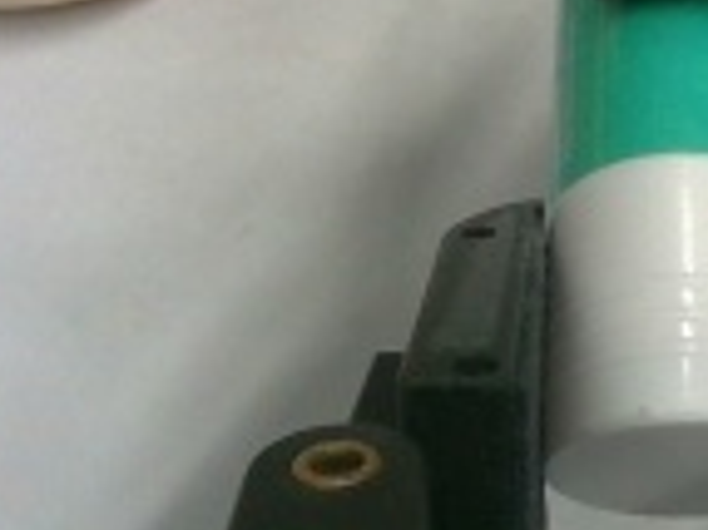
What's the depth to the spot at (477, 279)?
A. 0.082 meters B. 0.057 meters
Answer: A
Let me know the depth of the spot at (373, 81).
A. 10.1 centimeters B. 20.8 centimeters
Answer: B
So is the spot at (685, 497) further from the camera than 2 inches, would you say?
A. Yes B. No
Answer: A
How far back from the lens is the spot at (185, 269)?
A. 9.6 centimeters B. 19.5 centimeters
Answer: B
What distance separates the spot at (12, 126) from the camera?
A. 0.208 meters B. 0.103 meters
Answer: A
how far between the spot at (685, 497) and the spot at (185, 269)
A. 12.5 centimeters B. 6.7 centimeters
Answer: A
